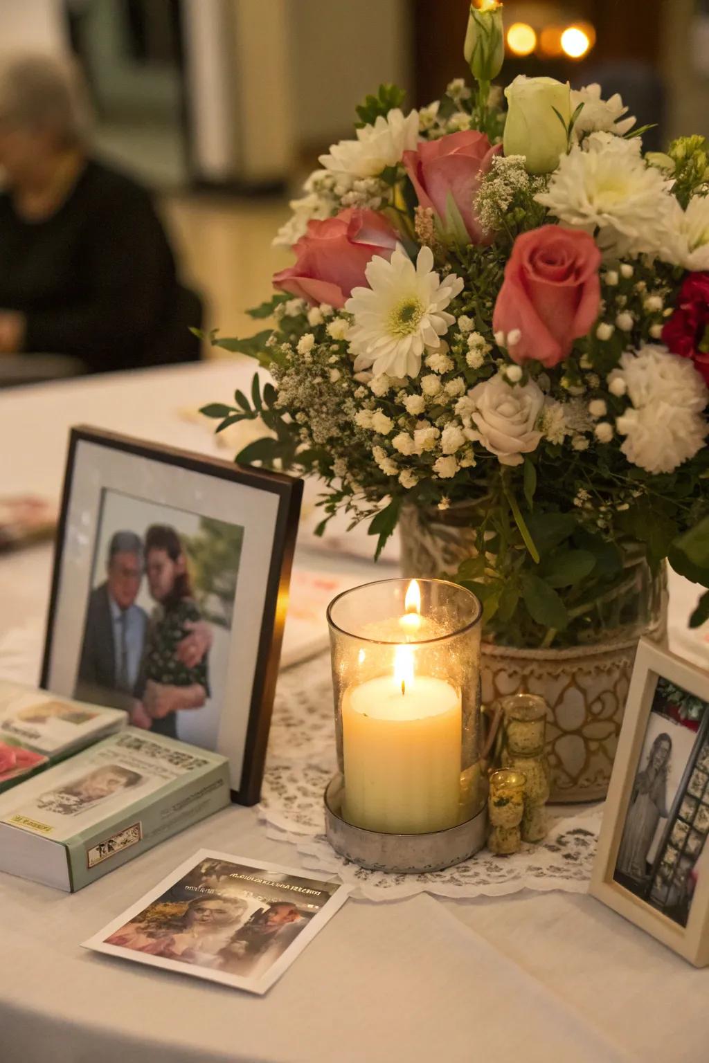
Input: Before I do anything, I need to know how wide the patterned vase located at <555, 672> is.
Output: 19.7 cm
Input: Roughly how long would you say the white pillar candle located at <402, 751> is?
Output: 11.3 cm
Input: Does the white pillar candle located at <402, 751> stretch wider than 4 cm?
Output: Yes
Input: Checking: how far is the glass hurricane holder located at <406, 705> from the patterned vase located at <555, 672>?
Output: 11.1 cm
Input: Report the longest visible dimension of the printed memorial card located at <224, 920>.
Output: 15.6 cm
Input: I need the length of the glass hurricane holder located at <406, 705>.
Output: 15.6 cm
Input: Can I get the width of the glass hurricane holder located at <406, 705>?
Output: 8.8 cm
